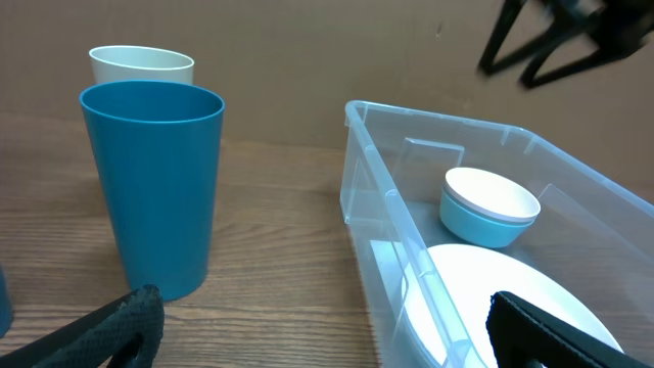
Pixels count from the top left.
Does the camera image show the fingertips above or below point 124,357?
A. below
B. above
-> B.
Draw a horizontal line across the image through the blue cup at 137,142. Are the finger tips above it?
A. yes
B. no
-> B.
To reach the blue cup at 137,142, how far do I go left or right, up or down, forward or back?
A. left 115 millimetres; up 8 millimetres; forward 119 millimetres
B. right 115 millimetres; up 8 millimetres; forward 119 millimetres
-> A.
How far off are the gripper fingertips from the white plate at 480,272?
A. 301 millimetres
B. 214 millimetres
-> A.
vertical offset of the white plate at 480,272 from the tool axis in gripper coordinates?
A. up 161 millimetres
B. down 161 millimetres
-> B.
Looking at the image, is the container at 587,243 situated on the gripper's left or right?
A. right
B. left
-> A.
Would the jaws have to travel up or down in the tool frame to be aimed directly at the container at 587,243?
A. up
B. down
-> B.
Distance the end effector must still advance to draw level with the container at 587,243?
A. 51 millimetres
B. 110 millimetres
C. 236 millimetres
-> C.
